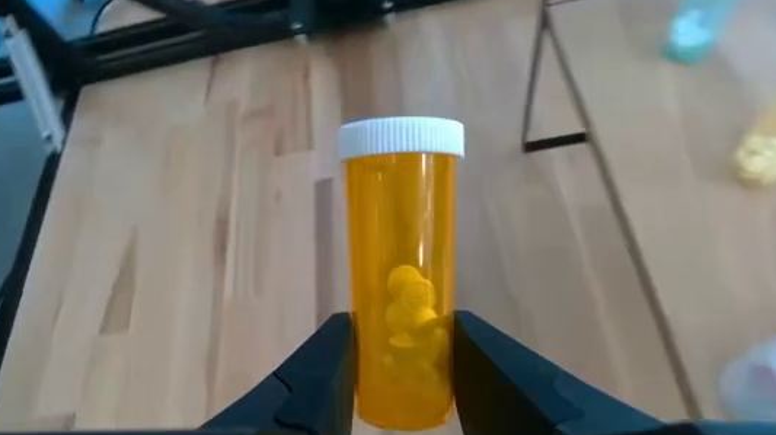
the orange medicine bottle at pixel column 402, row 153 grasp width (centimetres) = 2.1
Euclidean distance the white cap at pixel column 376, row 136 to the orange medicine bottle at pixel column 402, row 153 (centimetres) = 0.6
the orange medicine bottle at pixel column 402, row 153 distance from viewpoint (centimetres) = 9.2
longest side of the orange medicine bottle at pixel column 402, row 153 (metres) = 0.062
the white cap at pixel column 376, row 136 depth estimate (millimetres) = 93
